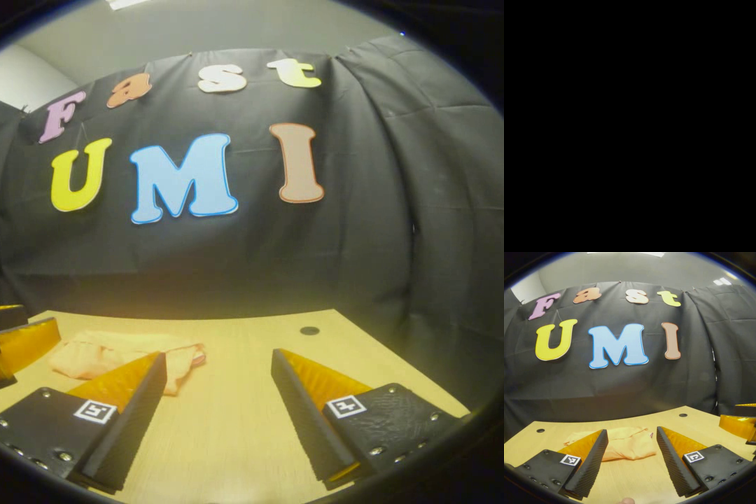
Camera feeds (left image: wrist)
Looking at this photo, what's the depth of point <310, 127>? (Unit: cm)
About 66.1 cm.
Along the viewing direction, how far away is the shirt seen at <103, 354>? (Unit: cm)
About 36.8 cm from the camera.
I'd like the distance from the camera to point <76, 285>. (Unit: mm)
Maybe 624 mm.
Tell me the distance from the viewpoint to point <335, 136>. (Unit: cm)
Approximately 66.7 cm.
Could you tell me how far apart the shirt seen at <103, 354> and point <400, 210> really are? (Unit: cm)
97.2 cm or so.
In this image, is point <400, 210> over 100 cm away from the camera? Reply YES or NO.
NO
